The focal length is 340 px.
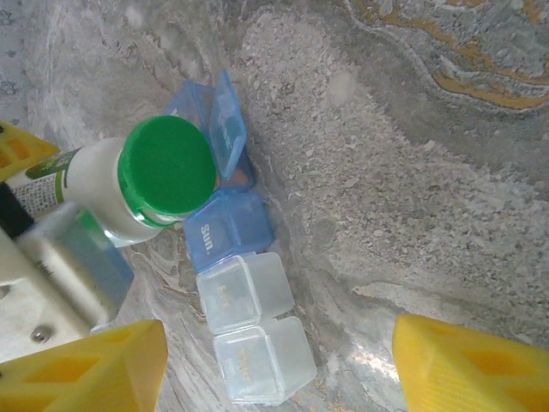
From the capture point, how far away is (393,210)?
11.1 cm

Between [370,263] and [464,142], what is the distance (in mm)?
50

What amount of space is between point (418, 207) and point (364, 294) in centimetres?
3.8

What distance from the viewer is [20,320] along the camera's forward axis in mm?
104

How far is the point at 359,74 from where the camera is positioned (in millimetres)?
117

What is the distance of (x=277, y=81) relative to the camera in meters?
0.145

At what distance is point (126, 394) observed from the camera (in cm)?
7.1

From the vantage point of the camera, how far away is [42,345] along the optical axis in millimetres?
108

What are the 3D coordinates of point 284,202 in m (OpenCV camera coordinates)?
(0.004, -0.001, 0.147)

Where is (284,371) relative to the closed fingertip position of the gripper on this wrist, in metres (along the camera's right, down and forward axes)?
(0.002, 0.027, 0.033)

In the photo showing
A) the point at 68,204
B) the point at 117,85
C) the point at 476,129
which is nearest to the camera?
the point at 476,129

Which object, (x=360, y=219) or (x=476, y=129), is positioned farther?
(x=360, y=219)

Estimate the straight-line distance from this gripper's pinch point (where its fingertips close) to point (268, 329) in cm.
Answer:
3.9

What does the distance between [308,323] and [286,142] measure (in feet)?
0.252

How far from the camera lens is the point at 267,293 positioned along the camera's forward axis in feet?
0.447

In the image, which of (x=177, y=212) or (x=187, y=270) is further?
(x=187, y=270)

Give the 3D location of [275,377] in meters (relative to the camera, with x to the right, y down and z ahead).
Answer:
(0.000, 0.064, 0.125)

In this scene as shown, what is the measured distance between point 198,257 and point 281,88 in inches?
3.31

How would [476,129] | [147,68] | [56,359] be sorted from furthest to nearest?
[147,68] → [476,129] → [56,359]

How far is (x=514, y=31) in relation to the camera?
8.5 cm

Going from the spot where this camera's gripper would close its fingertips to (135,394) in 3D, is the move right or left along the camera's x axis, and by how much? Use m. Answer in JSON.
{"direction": "left", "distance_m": 0.033}

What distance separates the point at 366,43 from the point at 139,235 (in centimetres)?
11.4

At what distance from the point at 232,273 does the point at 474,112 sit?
102mm

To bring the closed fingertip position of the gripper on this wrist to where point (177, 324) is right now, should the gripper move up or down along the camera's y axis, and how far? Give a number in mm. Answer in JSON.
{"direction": "down", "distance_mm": 44}

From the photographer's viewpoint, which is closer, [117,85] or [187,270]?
[187,270]

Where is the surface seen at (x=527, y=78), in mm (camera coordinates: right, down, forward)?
(64, -32, 84)

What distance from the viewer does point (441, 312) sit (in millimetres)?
102
